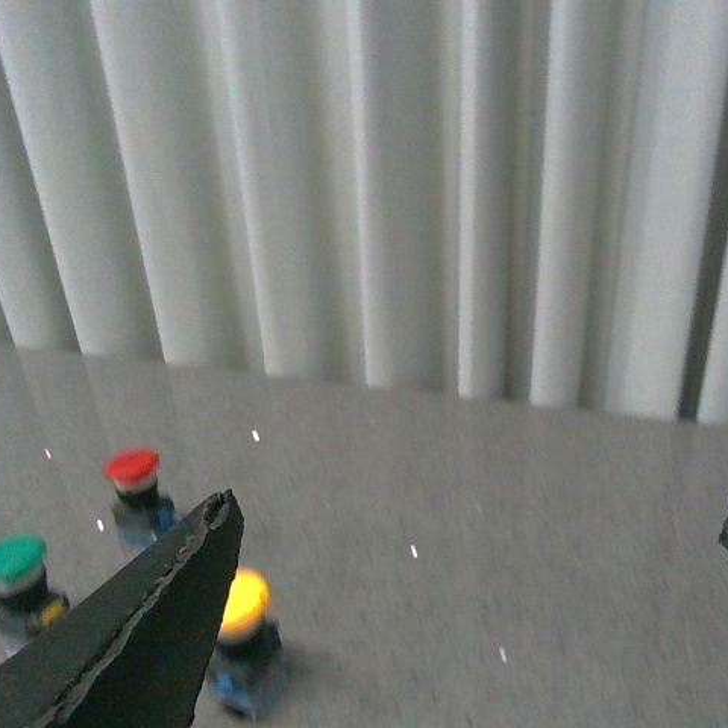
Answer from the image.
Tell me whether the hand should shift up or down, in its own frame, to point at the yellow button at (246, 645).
Down.

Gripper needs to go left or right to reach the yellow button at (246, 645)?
Left.

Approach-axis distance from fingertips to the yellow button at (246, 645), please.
116 millimetres.

